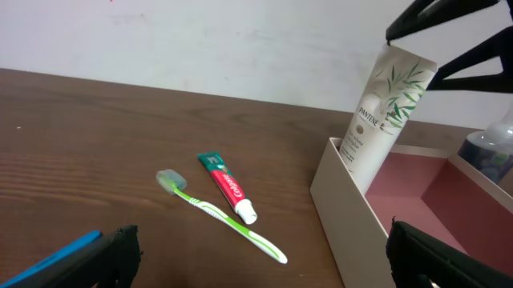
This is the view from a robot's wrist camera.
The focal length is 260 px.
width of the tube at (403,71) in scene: 5 centimetres.
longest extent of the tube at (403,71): 13 centimetres.
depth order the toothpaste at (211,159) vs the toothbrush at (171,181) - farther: The toothpaste.
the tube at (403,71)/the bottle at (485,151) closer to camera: The tube.
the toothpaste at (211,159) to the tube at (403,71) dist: 26 centimetres.
